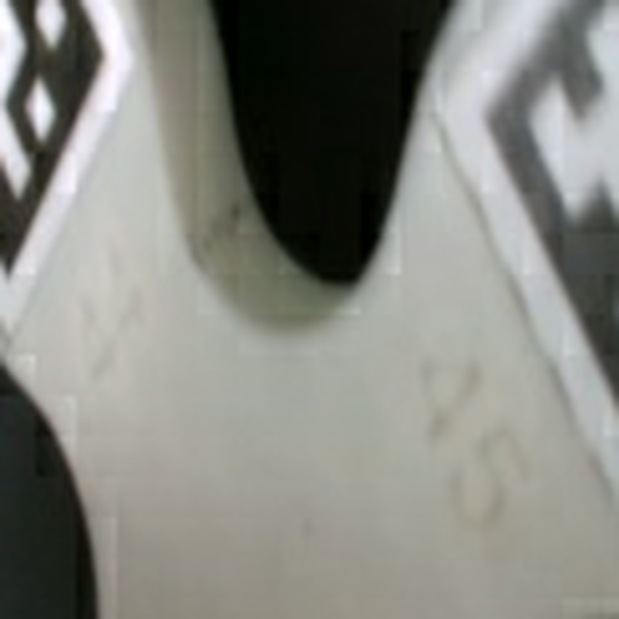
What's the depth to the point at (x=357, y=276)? 11.1cm
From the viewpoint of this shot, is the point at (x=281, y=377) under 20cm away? yep
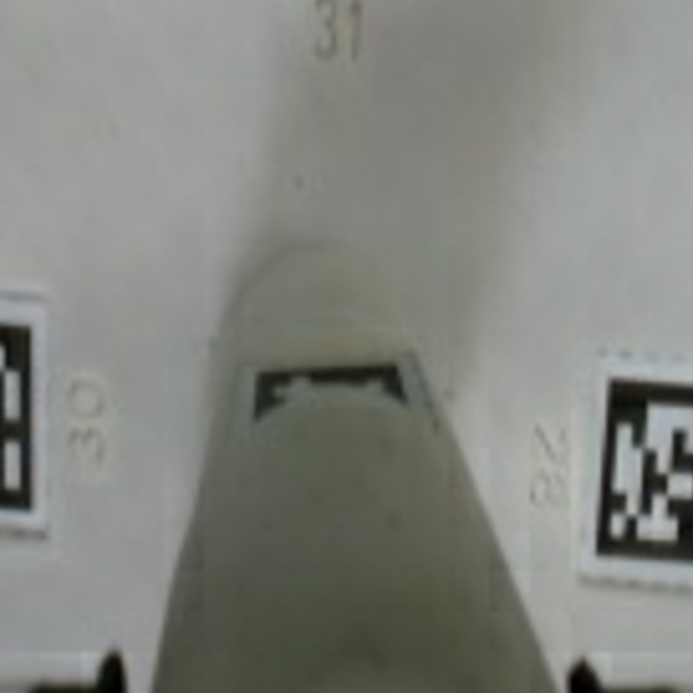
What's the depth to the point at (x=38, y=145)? 13.9cm
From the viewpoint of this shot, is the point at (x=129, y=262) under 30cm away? yep
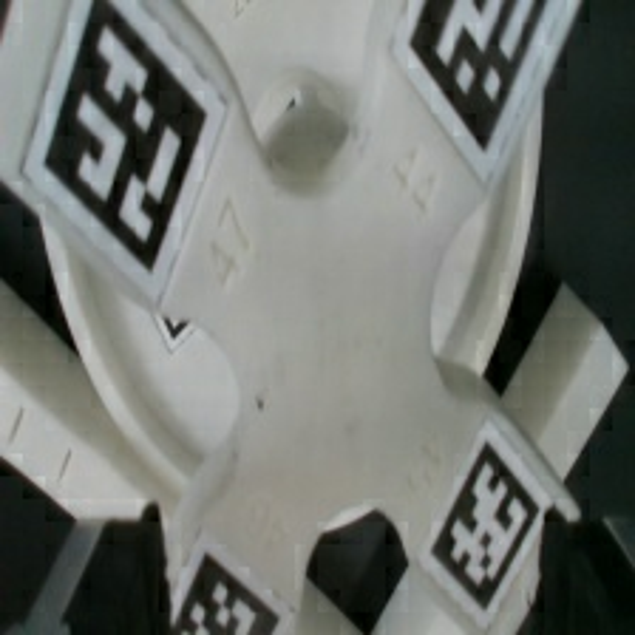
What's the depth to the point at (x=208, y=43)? 7.9cm
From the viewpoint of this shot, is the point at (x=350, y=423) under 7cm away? nope
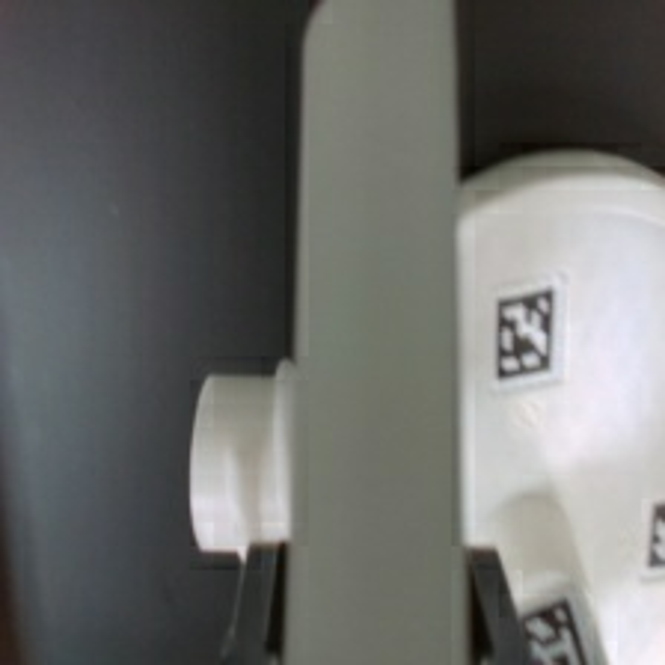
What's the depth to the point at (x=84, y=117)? 16.6cm
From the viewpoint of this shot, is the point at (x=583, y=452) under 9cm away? nope
